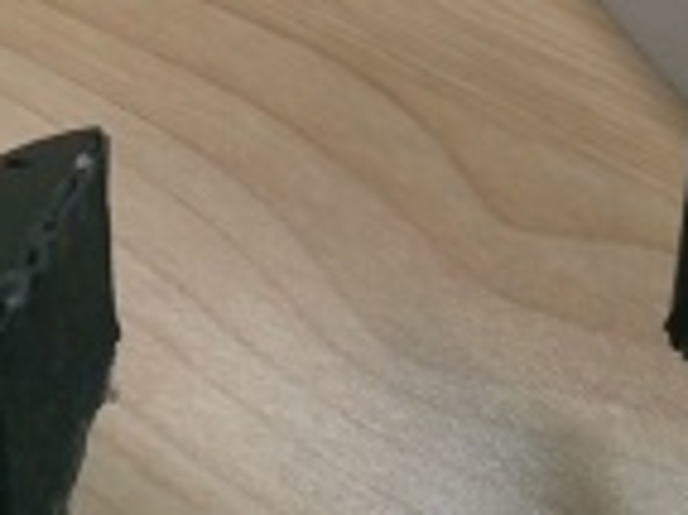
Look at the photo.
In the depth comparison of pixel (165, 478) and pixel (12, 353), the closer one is pixel (12, 353).
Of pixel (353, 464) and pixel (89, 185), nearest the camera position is pixel (89, 185).
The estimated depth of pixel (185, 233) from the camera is 144 mm.
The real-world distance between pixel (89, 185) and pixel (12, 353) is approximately 23 mm.
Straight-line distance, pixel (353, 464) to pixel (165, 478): 22 mm.
